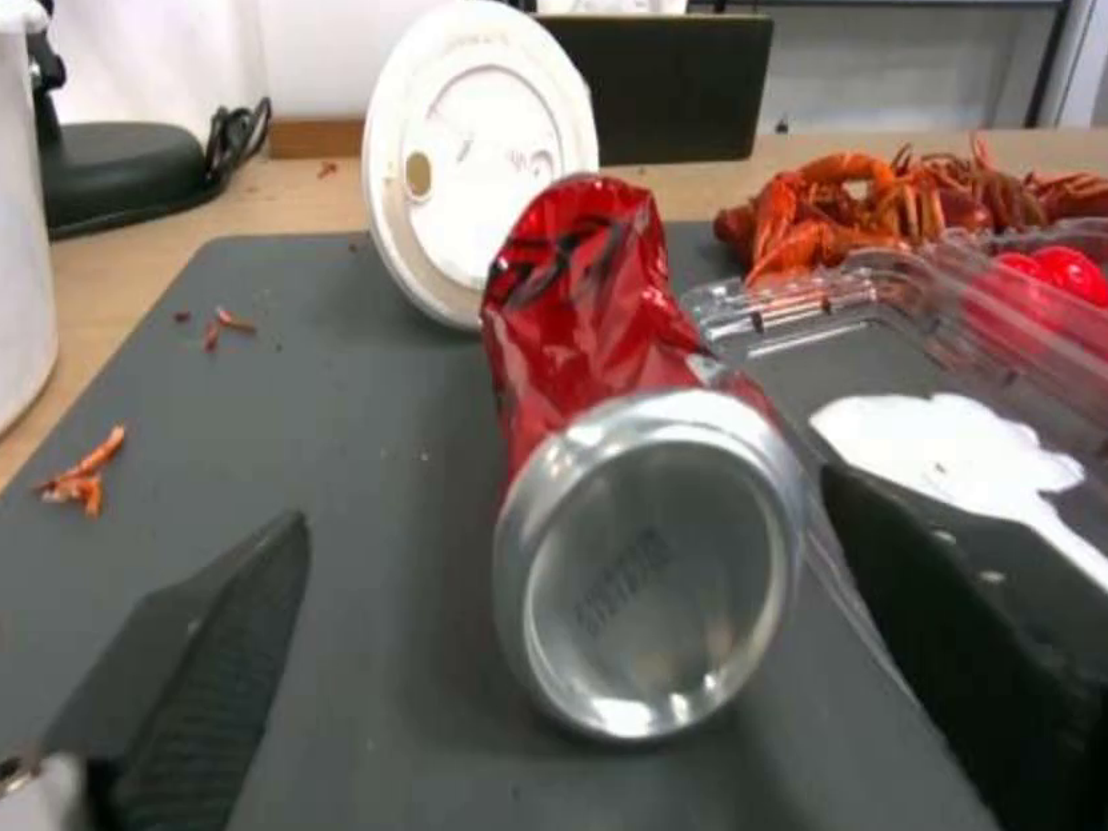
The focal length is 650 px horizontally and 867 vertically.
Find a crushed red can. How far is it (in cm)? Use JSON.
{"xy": [652, 524], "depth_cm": 10.1}
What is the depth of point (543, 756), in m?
0.122
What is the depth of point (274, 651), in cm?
10.4
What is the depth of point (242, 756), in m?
0.094
